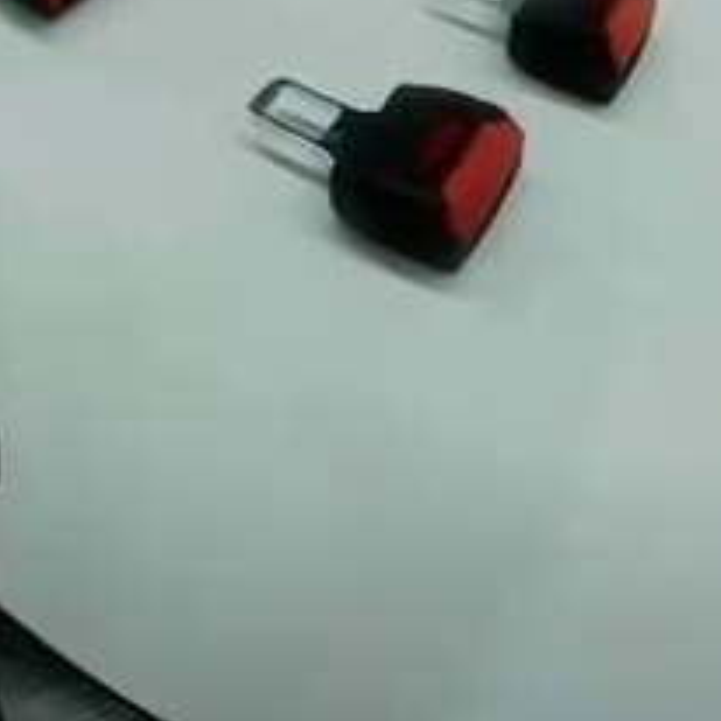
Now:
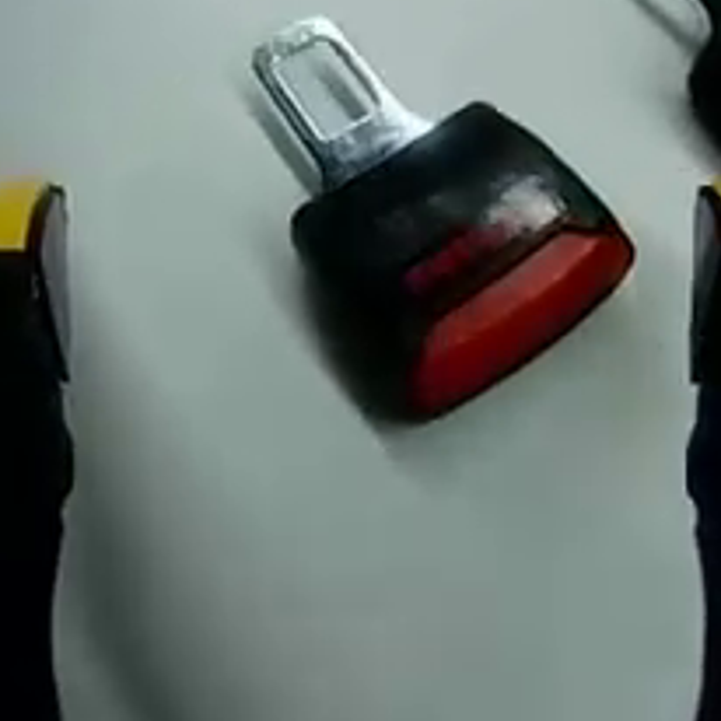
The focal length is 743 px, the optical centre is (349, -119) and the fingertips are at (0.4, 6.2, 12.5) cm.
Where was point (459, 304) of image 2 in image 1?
[450, 173]
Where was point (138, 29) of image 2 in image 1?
[147, 126]
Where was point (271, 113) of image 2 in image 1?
[269, 144]
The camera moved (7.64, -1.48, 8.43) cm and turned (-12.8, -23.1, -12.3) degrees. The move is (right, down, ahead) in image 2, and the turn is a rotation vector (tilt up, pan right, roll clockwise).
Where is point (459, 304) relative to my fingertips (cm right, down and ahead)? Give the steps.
In image 1: (450, 173)
Lens distortion: noticeable, but triangulation still works here
With the camera's turn undone = (450, 173) rotated by (12.8, 23.1, 12.3) degrees = (716, 67)
Parallax in x = 716 - 459 = 257 px
Pixels from centre = 716 - 349 = 367 px
Depth = (focal length * move right - pixels from centre * move ahead) / parallax = (743 * 7.64 - 367 * 8.43) / 257 = (5676.52 - 3093.81) / 257 = 2582.71 / 257 = 10.0 cm
Right of the camera ≈ 1.7 cm
Down from the camera ≈ 6.5 cm
From the fingertips = (right, down, depth) - fingertips = (1.7, 6.5, 10.0) - (0.4, 6.2, 12.5) = (1.3, 0.3, -2.5) cm
Between the fingers? yes
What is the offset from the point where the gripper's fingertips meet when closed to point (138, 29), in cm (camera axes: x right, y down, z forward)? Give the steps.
In image 1: (147, 126)
Lens distortion: noticeable, but triangulation still works here
With the camera's turn undone = (147, 126) rotated by (12.8, 23.1, 12.3) degrees = (426, -67)
Parallax in x = 426 - 138 = 288 px
Pixels from centre = 426 - 349 = 77 px
Depth = (focal length * move right - pixels from centre * move ahead) / parallax = (743 * 7.64 - 77 * 8.43) / 288 = (5676.52 - 649.11) / 288 = 5027.41 / 288 = 17.5 cm
Right of the camera ≈ -5.2 cm
Down from the camera ≈ 3.7 cm
From the fingertips = (right, down, depth) - fingertips = (-5.2, 3.7, 17.5) - (0.4, 6.2, 12.5) = (-5.6, -2.5, 5.0) cm
Between the fingers? no
